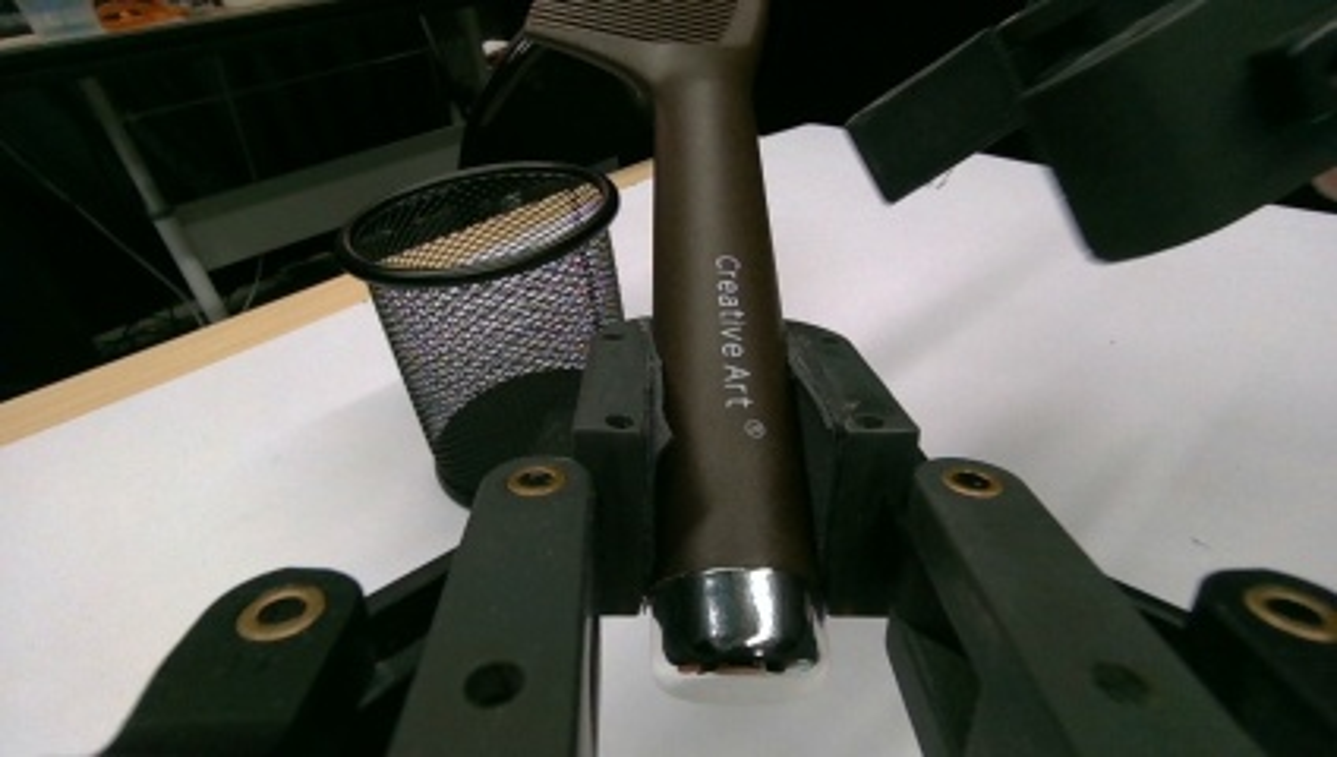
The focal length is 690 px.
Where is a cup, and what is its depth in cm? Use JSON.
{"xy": [471, 348], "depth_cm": 20.5}
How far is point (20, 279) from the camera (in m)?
1.216
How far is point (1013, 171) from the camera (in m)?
0.458
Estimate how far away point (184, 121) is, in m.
1.514
